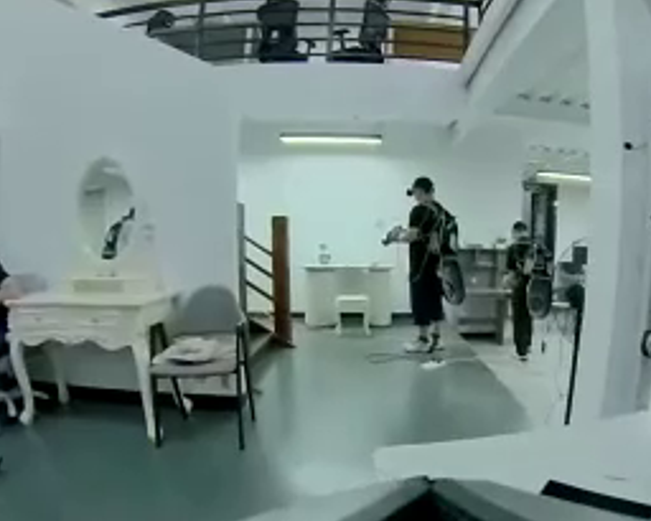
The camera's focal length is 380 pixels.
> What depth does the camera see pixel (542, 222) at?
464.1 cm
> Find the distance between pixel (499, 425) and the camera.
205.0 cm
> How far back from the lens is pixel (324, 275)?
467.3 cm
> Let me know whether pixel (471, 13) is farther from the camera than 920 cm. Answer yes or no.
No
